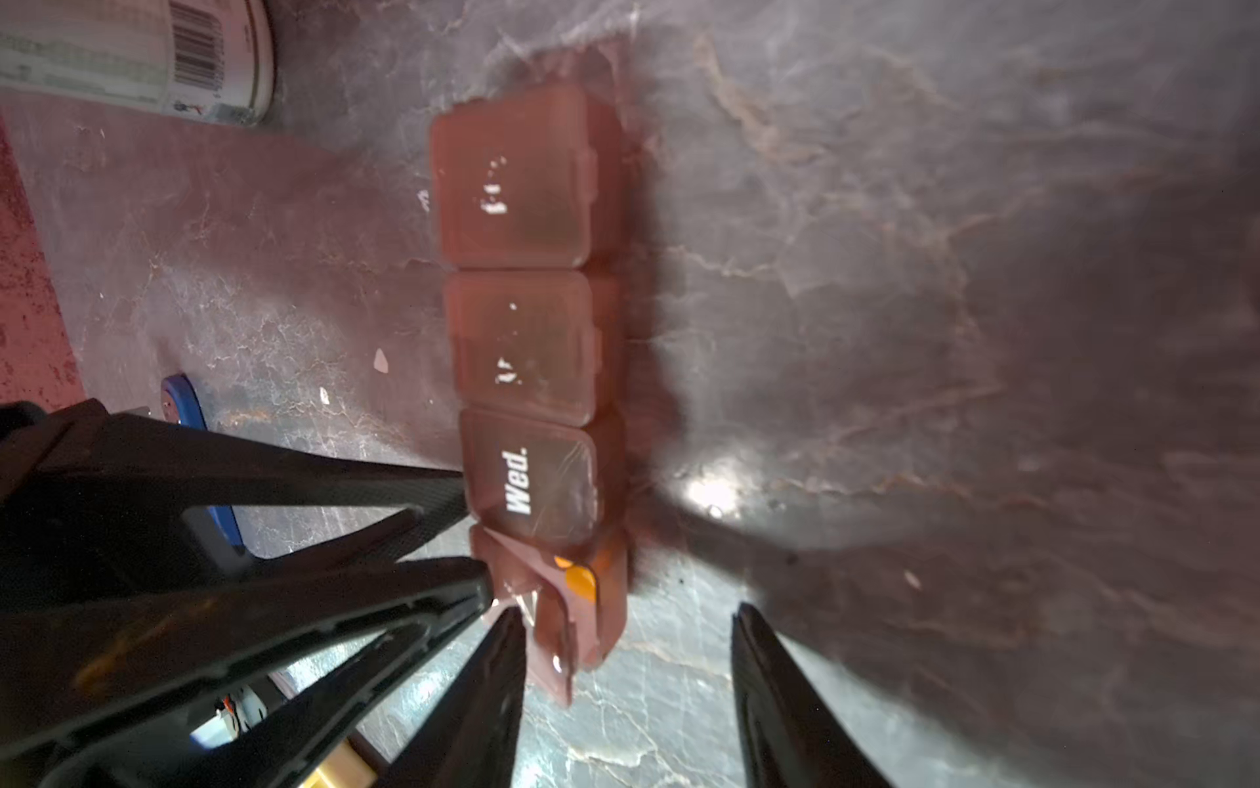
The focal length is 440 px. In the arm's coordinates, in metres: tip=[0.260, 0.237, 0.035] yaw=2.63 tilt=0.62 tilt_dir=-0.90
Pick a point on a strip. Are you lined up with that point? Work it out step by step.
Strip: at (525, 342)
Going straight down, the gripper lands at: (666, 577)
Gap right in the picture ≈ -0.020 m
Gap up in the picture ≈ 0.058 m
Picture right, in the arm's axes = (cos(yaw), sin(yaw)) = (cos(2.63), sin(2.63)) = (-0.872, 0.490)
Picture up, in the arm's axes = (-sin(yaw), cos(yaw)) = (-0.490, -0.872)
Move = gap right * picture right + gap up * picture up = -0.020 * (-0.872, 0.490) + 0.058 * (-0.490, -0.872) = (-0.011, -0.060) m
Goal = tip + move = (0.260, 0.237) + (-0.011, -0.060) = (0.249, 0.177) m
Distance to move = sqrt((-0.011)^2 + (-0.060)^2) = 0.061 m
Lined up (within 0.02 m)? 0.061 >= 0.02, so no
